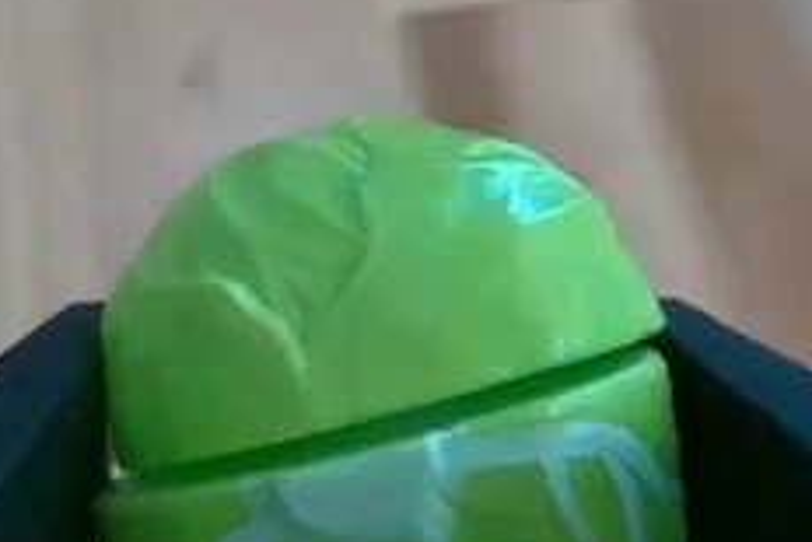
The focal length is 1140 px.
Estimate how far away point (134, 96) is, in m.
0.207
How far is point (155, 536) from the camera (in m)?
0.083
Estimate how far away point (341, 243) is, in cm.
8.5
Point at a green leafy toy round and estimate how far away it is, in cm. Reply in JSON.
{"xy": [390, 508], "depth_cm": 7.7}
